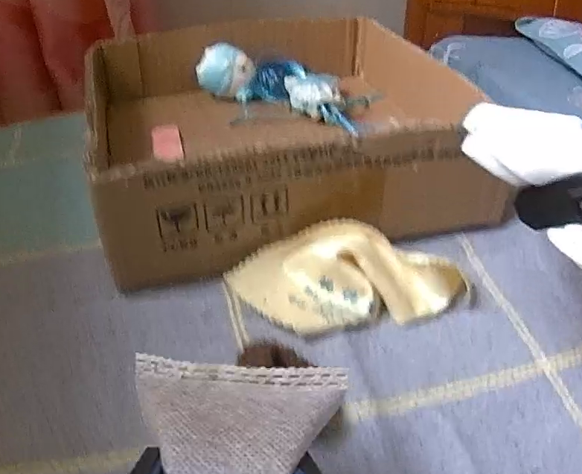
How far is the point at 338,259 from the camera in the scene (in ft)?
0.917

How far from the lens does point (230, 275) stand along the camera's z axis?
302 millimetres

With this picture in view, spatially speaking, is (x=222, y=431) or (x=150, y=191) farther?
(x=150, y=191)

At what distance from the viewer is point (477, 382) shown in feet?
0.840

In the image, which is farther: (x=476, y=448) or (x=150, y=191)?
(x=150, y=191)

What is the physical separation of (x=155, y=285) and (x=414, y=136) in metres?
0.161

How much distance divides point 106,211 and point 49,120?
26.4 centimetres

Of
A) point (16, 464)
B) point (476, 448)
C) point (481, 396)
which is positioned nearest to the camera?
point (16, 464)

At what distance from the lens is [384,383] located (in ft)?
0.830

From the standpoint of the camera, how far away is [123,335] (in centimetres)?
26.8

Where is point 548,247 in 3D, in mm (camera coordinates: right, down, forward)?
(173, 2, 345)

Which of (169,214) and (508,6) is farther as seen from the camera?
(508,6)

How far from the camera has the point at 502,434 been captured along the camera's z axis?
23.2cm

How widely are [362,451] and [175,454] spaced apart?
11.5 centimetres

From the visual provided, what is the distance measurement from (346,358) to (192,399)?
0.437ft

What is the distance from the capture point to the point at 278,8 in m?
1.168

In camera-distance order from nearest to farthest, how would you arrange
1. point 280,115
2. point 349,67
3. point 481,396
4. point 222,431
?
1. point 222,431
2. point 481,396
3. point 280,115
4. point 349,67

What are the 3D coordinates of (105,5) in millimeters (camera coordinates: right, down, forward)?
(-243, -328, 690)

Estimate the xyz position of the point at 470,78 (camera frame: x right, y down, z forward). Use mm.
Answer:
(349, -314, 1009)

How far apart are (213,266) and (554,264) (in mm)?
216

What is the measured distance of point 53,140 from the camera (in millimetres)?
435

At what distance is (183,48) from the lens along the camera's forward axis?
461mm

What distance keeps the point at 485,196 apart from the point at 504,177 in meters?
0.142
